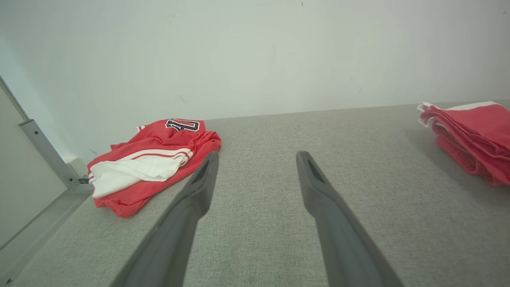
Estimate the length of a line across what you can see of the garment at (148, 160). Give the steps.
Physical size ≈ 21.0 cm
Edge pixels: (94, 199), (203, 122)
Apparent size = √((203 − 94)² + (199 − 122)²) = 133 px
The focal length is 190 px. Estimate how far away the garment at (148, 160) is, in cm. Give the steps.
Depth = focal length × physical size / apparent size = 190 × 21.0 / 133 = 30.0 cm
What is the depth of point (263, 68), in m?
0.590
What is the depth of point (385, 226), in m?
0.199
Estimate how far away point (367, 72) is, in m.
0.577
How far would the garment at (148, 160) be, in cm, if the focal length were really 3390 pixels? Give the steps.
Depth = focal length × physical size / apparent size = 3390 × 21.0 / 133 = 535.3 cm
